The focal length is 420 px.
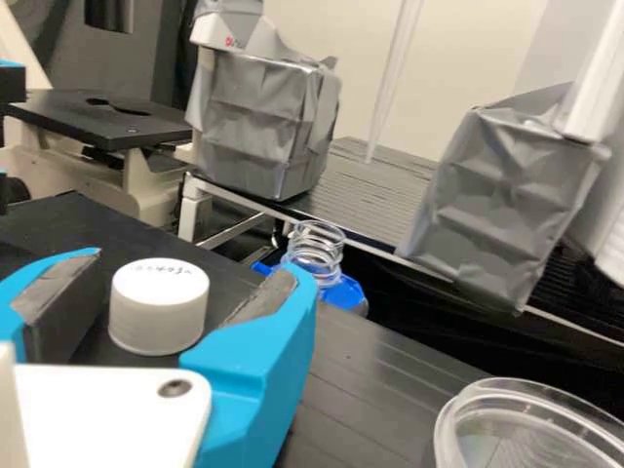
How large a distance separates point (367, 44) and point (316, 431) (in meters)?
0.857

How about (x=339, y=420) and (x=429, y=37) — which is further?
(x=429, y=37)

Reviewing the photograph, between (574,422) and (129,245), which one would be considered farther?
(129,245)

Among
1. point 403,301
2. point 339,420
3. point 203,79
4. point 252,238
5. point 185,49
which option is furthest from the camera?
point 185,49

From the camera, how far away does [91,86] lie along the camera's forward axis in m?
0.982

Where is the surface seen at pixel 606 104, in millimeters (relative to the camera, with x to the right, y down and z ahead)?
(164, -72, 239)

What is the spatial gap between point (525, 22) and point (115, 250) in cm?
79.0

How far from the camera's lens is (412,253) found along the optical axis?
31.2 cm

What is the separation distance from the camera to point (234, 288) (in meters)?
0.239

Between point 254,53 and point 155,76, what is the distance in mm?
919

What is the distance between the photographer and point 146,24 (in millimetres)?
1078

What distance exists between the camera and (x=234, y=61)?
0.352 m

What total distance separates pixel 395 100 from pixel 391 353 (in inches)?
29.71

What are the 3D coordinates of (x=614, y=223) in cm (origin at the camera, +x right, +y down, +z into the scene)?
(18.9, -0.7, 26.9)

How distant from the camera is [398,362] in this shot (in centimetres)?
20.9

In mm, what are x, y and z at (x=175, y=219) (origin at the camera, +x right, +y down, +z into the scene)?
(-147, -16, 457)

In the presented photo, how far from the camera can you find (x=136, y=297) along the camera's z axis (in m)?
0.167

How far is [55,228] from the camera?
255 millimetres

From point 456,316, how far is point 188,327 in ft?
1.294

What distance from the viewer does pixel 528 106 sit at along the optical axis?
1.060 ft

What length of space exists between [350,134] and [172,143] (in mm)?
570

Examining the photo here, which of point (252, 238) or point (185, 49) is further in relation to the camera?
point (185, 49)

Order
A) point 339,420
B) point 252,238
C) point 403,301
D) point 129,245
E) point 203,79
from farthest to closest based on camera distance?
point 252,238 → point 403,301 → point 203,79 → point 129,245 → point 339,420
